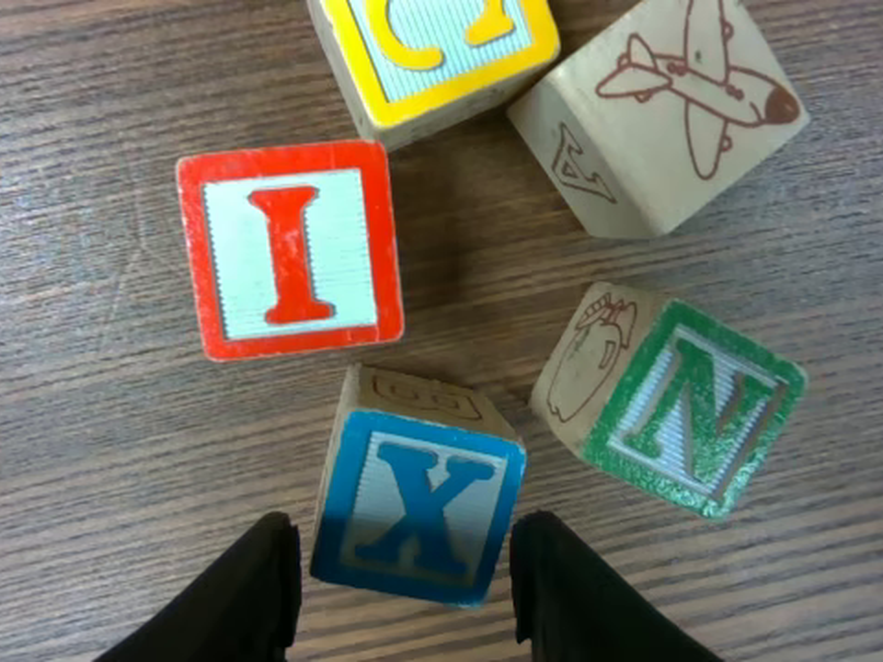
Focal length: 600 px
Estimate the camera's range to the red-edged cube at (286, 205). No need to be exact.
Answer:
About 8 centimeters.
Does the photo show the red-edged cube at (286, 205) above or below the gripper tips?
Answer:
Above.
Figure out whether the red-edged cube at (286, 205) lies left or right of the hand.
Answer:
Left.
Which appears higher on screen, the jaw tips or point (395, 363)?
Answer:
Point (395, 363).
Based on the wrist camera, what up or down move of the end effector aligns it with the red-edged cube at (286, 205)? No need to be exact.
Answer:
Up by 5 centimeters.
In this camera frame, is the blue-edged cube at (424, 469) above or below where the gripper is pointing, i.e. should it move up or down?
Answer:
Up.
